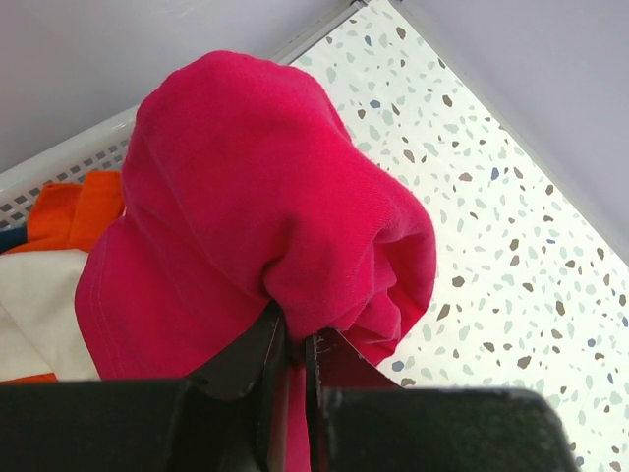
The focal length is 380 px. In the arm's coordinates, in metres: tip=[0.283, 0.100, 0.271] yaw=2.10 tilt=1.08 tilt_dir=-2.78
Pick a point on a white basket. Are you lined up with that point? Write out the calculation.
White basket: pixel (96, 149)
Going straight down, the gripper lands at: (299, 302)
Error right in the picture ≈ -0.117 m
Error up in the picture ≈ 0.119 m
Picture right, in the arm's axes = (cos(yaw), sin(yaw)) = (cos(2.10), sin(2.10)) = (-0.505, 0.863)
Picture up, in the arm's axes = (-sin(yaw), cos(yaw)) = (-0.863, -0.505)
Move = error right × picture right + error up × picture up = -0.117 × (-0.505, 0.863) + 0.119 × (-0.863, -0.505) = (-0.044, -0.161) m
Target = tip + move = (0.283, 0.100) + (-0.044, -0.161) = (0.239, -0.061) m
Length of the move = √((-0.044)² + (-0.161)²) = 0.167 m
Lined up (within 0.02 m)? 0.167 ≥ 0.02, so no
